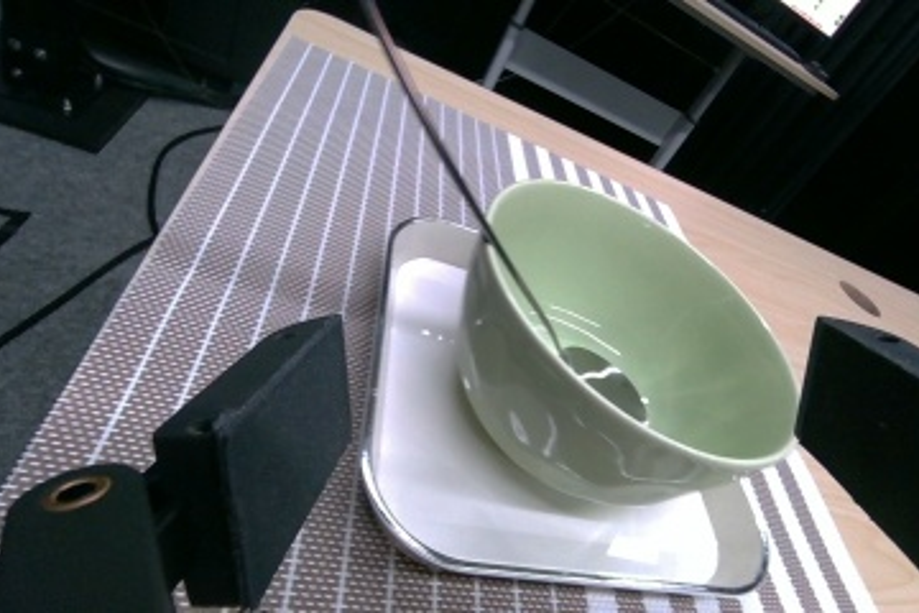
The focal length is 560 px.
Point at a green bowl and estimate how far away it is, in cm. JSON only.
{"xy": [639, 305], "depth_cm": 23.8}
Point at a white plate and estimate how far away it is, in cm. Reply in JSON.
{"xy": [468, 514], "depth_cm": 17.3}
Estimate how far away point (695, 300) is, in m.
0.230
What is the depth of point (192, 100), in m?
1.382
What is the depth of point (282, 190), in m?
0.241
